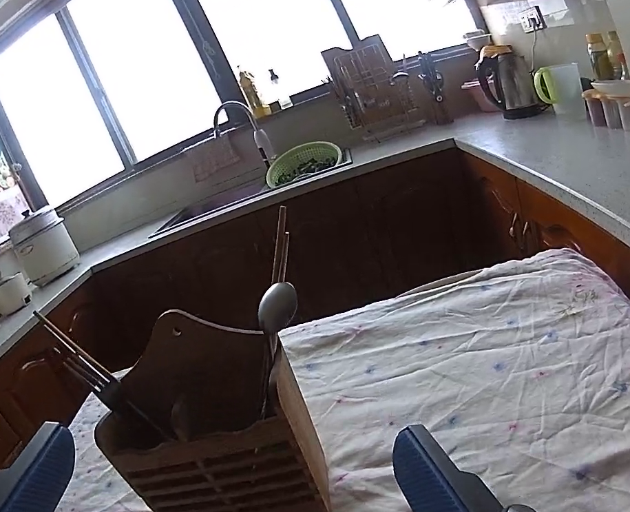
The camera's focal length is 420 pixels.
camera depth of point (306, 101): 5.9 ft.
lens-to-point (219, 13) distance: 6.1 ft.
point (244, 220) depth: 4.7 ft.
